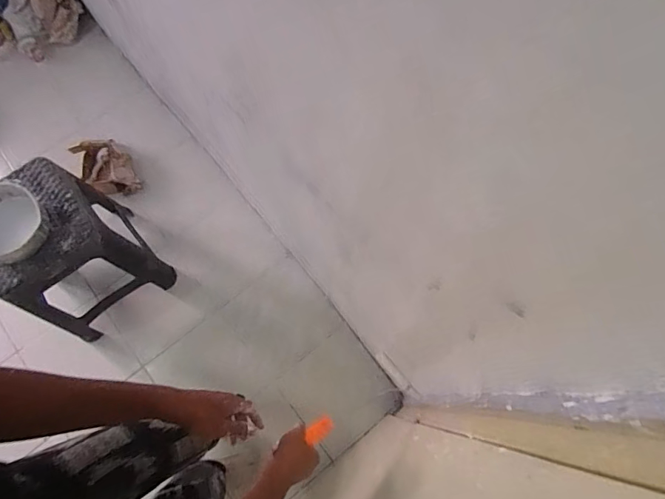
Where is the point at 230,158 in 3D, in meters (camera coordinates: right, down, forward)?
(-0.387, -0.344, 1.656)

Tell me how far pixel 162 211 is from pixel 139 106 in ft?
1.54

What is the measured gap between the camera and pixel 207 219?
1.66 m

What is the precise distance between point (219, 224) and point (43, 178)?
2.020ft

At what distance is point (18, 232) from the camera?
101.8cm

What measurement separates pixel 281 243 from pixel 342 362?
468mm

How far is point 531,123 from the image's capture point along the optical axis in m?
0.69

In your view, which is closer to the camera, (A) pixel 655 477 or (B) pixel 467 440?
(A) pixel 655 477

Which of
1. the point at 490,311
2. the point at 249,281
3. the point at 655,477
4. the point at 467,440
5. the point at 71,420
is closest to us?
the point at 655,477

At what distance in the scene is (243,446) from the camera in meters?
1.40

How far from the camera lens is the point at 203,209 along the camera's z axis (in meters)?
1.66

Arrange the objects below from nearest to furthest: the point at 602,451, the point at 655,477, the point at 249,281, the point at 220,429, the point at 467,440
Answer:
the point at 655,477 → the point at 602,451 → the point at 220,429 → the point at 467,440 → the point at 249,281

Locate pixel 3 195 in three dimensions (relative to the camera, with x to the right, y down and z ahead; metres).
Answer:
(-0.829, -0.135, 1.070)

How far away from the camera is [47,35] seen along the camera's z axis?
189.5 centimetres

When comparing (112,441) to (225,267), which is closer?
(112,441)

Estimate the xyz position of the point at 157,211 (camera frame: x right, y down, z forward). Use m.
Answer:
(-0.677, -0.146, 1.671)

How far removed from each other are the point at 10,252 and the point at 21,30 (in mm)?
1401

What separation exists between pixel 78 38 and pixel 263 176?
3.761 ft

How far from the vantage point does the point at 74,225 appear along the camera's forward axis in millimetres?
1113

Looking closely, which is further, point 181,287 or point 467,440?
point 181,287

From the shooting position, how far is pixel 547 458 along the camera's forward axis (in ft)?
1.43

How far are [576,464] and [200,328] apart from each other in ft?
4.49

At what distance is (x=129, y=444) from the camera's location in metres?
0.71
